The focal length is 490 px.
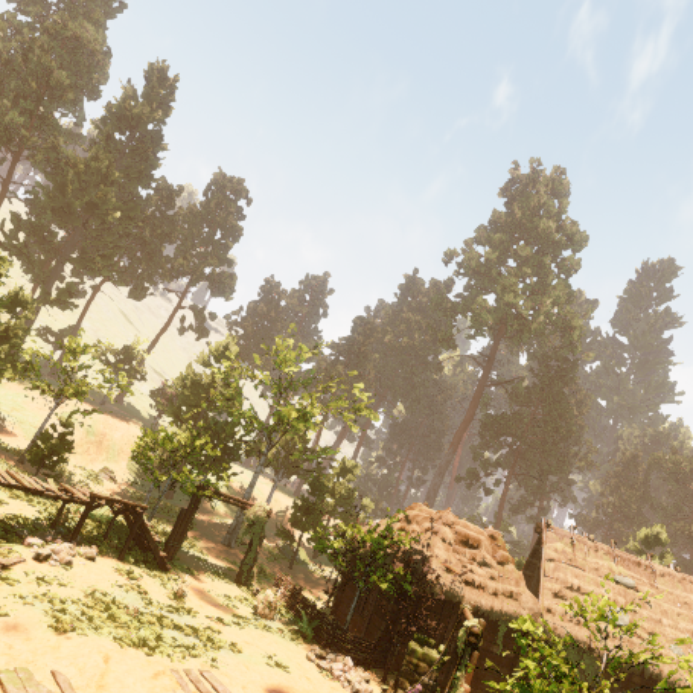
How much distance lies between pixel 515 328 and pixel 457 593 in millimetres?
40602

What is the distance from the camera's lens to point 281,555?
34.4 m

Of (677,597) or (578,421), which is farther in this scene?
(578,421)

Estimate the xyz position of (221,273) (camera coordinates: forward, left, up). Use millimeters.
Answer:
(59781, 15252, 8640)

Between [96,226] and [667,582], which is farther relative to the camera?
[96,226]

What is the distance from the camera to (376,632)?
18.8m

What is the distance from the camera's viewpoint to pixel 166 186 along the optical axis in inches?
2140

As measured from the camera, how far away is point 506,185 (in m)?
68.7

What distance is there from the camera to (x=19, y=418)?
34.5m

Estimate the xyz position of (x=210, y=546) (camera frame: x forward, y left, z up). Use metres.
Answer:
(26.66, 7.72, -11.41)

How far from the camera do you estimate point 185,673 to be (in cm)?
1092

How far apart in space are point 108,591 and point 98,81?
5480cm

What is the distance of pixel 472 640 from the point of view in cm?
1103

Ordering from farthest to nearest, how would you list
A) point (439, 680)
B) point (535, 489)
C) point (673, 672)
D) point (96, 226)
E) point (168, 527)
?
point (535, 489) > point (96, 226) > point (168, 527) > point (439, 680) > point (673, 672)

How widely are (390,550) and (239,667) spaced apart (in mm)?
9076

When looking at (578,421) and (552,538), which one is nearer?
(552,538)

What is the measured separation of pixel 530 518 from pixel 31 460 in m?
53.1

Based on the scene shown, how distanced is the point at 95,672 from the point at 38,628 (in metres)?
2.06

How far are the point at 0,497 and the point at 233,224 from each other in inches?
1736

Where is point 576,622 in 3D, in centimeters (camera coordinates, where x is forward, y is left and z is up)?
(2048, -996, -1200)

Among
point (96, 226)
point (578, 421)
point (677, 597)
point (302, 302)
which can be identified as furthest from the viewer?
point (302, 302)

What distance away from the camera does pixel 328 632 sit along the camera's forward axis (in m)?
17.0

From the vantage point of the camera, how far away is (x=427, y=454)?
222 ft
